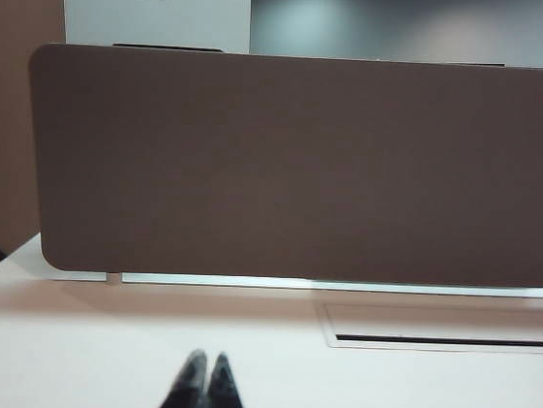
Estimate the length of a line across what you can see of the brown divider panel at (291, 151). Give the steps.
Physical span ≈ 31.9 cm
Edges: (287, 276), (295, 58)
Span in pixels = √((295 − 287)² + (276 − 58)²) = 218 px
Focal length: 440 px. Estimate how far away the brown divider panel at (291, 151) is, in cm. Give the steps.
Distance from the camera = focal length × physical span / span in pixels = 440 × 31.9 / 218 = 64.4 cm
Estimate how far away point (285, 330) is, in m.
0.571
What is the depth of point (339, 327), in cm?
58.8
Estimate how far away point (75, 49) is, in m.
0.563
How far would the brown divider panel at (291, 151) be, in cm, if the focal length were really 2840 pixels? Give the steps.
Distance from the camera = focal length × physical span / span in pixels = 2840 × 31.9 / 218 = 415.6 cm
